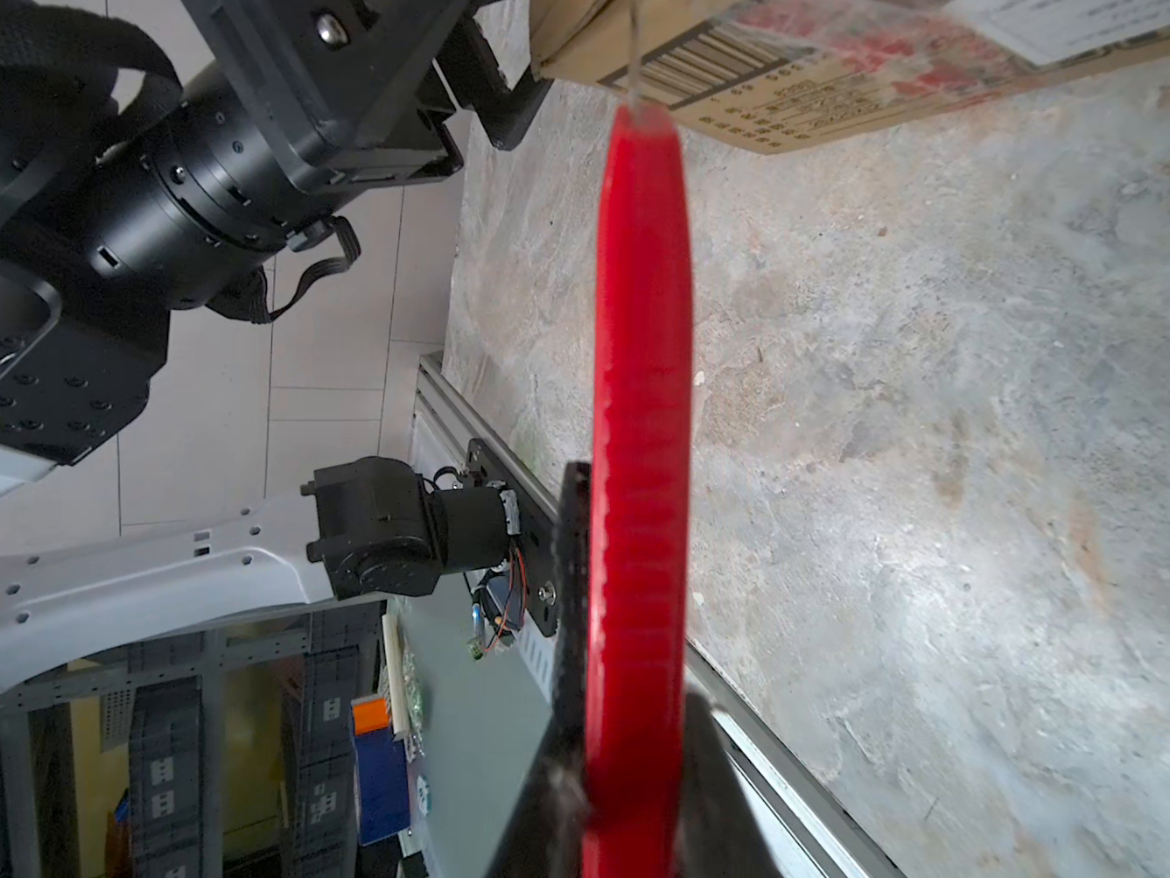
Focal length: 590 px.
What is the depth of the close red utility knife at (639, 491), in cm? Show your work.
Real size ≈ 1.1 cm
Opposite edges: (591, 490), (687, 493)
Size in the image = √((687 - 591)² + (493 - 490)²) = 96 px
Distance = focal length × real size / size in the image = 590 × 1.1 / 96 = 6.8 cm
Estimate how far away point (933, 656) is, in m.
0.214
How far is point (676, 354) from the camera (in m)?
0.069
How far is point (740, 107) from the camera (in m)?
0.209
